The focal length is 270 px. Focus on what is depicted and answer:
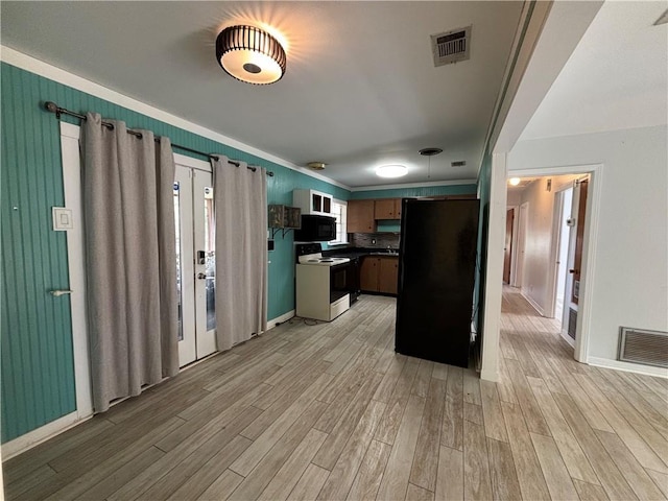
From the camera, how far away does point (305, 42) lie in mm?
1598

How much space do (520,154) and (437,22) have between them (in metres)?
2.22

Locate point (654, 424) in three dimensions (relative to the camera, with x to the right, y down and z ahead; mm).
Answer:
(2415, 1308, 2020)

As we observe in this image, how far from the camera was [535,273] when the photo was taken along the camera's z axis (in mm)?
5273

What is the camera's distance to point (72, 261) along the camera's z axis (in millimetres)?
1953

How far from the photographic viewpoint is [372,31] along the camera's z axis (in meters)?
1.51

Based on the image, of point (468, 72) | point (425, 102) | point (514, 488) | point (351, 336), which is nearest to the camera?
point (514, 488)

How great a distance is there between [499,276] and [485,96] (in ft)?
5.27

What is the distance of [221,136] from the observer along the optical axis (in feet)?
10.1

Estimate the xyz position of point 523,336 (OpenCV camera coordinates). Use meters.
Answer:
(2.61, 1.18, 3.69)

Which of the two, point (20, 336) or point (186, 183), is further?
point (186, 183)

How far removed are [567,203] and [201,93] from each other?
5.31 meters

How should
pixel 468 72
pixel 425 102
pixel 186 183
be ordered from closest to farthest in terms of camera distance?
pixel 468 72 < pixel 425 102 < pixel 186 183

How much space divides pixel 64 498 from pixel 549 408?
3321 millimetres

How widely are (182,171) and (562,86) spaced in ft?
11.1

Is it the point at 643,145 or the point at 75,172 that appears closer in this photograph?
the point at 75,172

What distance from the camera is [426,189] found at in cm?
569

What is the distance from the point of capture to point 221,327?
10.0ft

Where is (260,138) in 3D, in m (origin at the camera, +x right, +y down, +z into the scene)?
(-0.87, -1.32, 3.17)

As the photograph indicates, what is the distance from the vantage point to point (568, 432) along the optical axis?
76.1 inches

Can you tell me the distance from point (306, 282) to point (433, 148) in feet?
8.72

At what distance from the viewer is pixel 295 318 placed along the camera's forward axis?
4359mm

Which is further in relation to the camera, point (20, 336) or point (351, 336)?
point (351, 336)
